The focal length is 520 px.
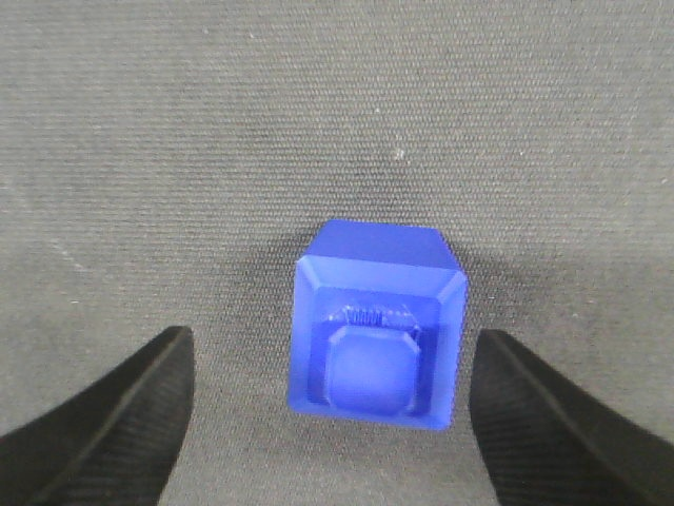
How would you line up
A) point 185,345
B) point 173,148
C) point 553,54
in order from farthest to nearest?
point 173,148, point 553,54, point 185,345

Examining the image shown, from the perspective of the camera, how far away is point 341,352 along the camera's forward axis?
13.1cm

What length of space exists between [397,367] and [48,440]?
3.13 inches

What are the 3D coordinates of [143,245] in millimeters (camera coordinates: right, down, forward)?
(-83, 4, 225)

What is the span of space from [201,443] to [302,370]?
12.3cm

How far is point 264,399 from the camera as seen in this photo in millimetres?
230

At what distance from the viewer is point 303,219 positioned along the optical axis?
0.708 ft

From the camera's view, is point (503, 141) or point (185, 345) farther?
point (503, 141)

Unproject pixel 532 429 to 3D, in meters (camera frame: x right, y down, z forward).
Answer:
(0.032, 0.032, 0.087)

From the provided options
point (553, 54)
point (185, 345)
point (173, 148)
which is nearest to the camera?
point (185, 345)

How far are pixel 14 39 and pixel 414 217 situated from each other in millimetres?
181

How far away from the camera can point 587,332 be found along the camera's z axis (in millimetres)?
210

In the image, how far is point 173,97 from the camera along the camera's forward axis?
8.42 inches

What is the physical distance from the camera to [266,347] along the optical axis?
0.226 metres

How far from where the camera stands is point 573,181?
0.661 ft

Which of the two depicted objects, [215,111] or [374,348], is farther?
[215,111]

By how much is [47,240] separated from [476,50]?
0.641 feet

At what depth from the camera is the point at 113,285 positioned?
229 mm

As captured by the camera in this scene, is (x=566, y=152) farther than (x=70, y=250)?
No

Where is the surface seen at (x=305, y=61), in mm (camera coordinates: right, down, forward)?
(-12, -69, 206)

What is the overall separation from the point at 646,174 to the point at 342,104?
4.65 inches

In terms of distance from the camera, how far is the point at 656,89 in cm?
19.4
